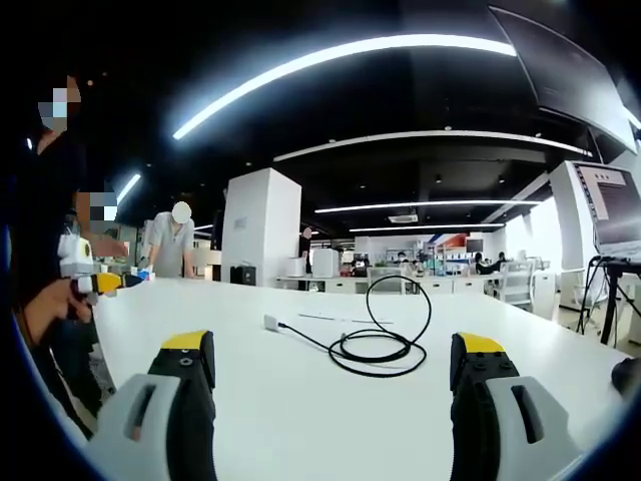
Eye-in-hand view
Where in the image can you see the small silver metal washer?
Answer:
not visible
